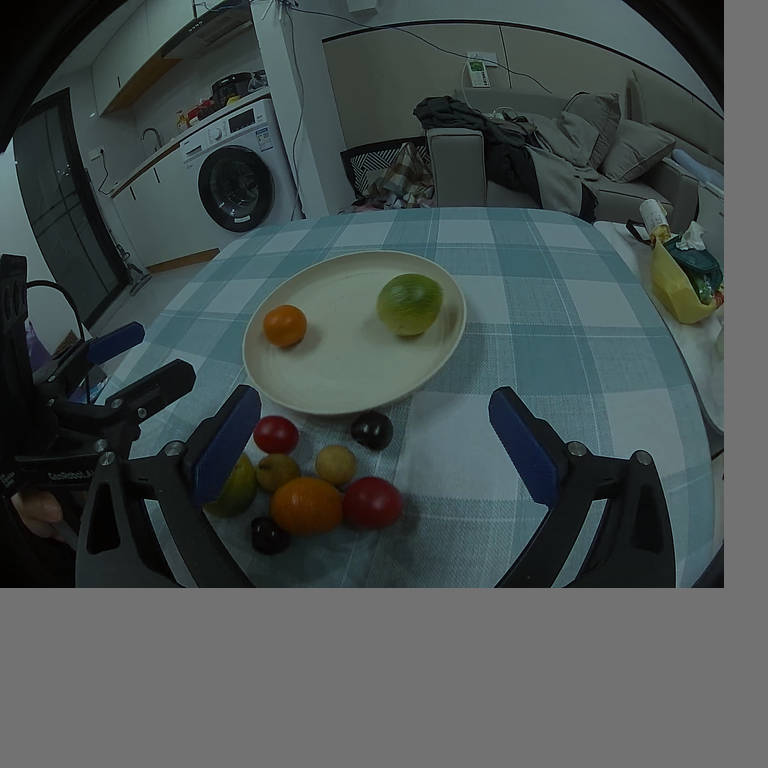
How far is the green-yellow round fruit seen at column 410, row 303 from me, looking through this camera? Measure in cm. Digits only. 21.1
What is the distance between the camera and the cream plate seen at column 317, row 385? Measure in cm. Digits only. 21.2
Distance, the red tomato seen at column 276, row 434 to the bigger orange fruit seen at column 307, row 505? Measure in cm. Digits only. 5.9
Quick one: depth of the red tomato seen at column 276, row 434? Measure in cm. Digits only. 16.1
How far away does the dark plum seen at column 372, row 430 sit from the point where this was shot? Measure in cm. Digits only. 15.8
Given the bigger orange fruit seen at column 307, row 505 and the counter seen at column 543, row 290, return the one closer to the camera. bigger orange fruit
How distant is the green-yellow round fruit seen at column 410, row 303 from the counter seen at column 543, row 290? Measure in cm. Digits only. 15.6
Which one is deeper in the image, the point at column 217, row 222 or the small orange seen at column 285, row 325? point at column 217, row 222
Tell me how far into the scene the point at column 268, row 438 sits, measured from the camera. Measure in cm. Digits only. 16.0
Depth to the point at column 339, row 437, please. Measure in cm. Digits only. 17.8
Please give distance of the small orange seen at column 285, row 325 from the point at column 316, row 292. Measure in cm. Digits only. 8.0
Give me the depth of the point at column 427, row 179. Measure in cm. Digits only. 213.2
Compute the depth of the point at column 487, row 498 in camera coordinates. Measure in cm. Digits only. 12.6
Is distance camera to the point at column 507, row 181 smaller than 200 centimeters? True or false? true
